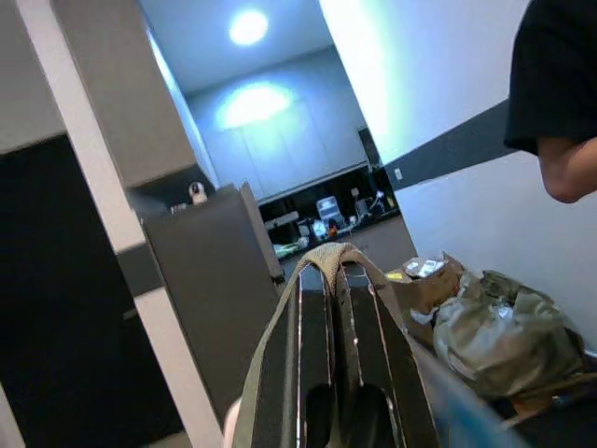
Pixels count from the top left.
So how far away from us is point column 545, row 310 in this picture? Answer in centimeters. 127.4 centimeters
Tell me the distance from the viewpoint to point column 364, row 351. Answer in centimeters. 7.2 centimeters
Give me the depth of point column 377, row 423. Answer in centimeters. 6.5 centimeters
Q: distance between point column 518, row 56 and point column 364, row 351? Answer in centimeters. 72.1 centimeters
whats closer to the camera point column 412, row 367 or point column 304, row 270 point column 412, row 367
Tell me which of point column 368, row 348 and point column 518, row 56 is more distant from the lens. point column 518, row 56
Estimate, in the real 3D scene, the distance from point column 545, row 310 to point column 304, row 270. Answer in centimeters. 146.0 centimeters
Report the point-to-point distance between point column 377, row 423 and point column 368, row 348. Answer in centimeters. 1.3 centimeters
